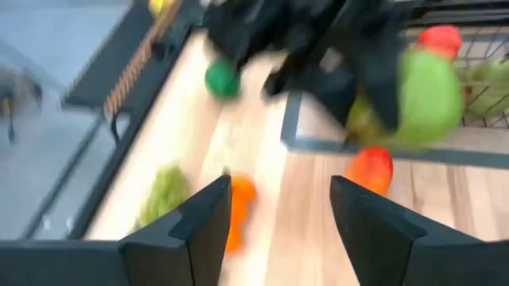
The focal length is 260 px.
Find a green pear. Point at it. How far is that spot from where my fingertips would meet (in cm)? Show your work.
Where the fingertips would meet: at (280, 190), depth ≈ 11.0 cm
Green pear: at (488, 74), depth ≈ 35.8 cm
Forward = object depth - fingertip depth = 35.8 - 11.0 = 24.8 cm
Right of the fingertips ≈ 31.6 cm
Down from the fingertips ≈ -11.9 cm
Distance = √(forward² + right² + down²) = √(24.8² + 31.6² + (-11.9)²) = 41.9 cm
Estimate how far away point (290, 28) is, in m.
0.176
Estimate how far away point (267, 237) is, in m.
0.366
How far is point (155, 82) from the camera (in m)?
0.562
